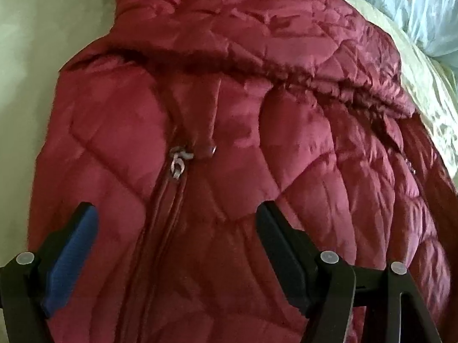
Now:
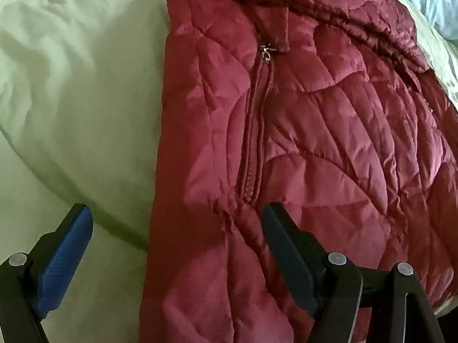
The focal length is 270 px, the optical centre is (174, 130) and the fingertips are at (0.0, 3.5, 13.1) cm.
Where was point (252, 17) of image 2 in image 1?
[166, 99]
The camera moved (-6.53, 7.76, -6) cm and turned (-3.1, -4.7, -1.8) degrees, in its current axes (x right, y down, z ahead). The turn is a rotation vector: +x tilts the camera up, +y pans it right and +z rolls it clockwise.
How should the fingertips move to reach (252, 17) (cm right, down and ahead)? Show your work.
In image 1: (166, 99)
Lens distortion: too large to triangulate
Estimated depth ≈ 22.6 cm
Right of the camera ≈ 7.1 cm
Down from the camera ≈ -10.4 cm
Offset = (right, down, depth) - fingertips = (7.1, -10.4, 22.6) - (0.0, 3.5, 13.1) = (7.1, -13.9, 9.5) cm
If I closed now, would that point be between the fingertips? no
